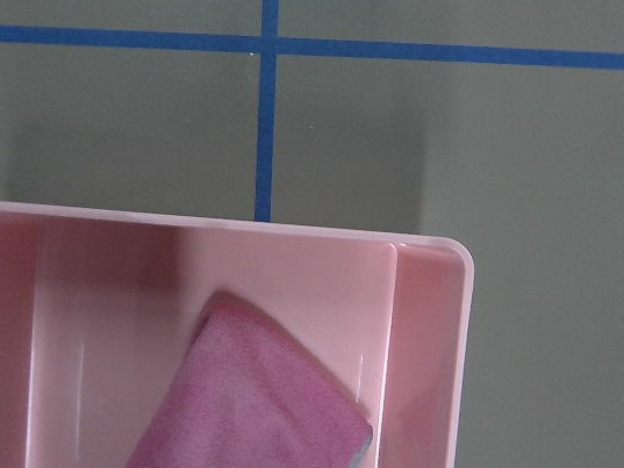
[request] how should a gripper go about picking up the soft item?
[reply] pinch a raised fold of the cloth from above and lift it slowly so it clears the bin's walls.
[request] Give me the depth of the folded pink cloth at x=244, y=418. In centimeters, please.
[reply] 32
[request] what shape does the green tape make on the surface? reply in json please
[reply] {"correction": "the tape is blue, not green", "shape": "a cross of two intersecting lines"}
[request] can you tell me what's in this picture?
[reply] a pink plastic bin with a folded pink cloth inside sits on a grey surface marked with crossing strips of blue tape.
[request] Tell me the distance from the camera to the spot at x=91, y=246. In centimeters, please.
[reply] 33
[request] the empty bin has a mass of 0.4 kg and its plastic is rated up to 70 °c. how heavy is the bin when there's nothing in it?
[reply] the empty bin has a mass of 0.4 kg.
